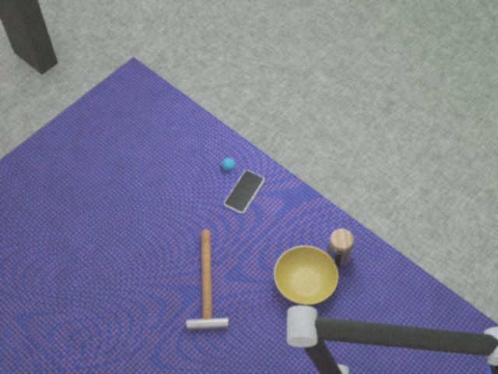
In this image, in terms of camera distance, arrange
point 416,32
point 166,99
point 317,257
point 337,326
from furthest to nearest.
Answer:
point 416,32, point 166,99, point 317,257, point 337,326

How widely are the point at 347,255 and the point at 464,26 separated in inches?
83.39

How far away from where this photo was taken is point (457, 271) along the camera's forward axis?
9.712 ft

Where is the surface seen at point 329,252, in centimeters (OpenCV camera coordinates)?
(22.3, 18.2, 201.4)

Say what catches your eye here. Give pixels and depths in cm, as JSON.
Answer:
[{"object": "hammer", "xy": [206, 291], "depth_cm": 197.8}, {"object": "phone", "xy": [243, 192], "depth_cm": 216.6}]

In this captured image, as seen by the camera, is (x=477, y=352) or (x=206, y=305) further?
(x=206, y=305)

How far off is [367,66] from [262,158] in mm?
1486

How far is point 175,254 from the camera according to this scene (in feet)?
6.776

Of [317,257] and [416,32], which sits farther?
[416,32]

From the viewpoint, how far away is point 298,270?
6.679 ft

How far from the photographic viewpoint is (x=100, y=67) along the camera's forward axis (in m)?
3.522

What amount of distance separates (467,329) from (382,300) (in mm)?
236

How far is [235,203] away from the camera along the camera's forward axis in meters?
2.144

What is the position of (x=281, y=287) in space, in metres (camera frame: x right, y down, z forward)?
(0.088, 0.273, 1.985)

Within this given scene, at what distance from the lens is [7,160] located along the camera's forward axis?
87.80 inches

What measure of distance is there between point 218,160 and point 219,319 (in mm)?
527

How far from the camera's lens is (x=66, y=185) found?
218.4 cm

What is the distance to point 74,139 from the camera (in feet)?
7.457
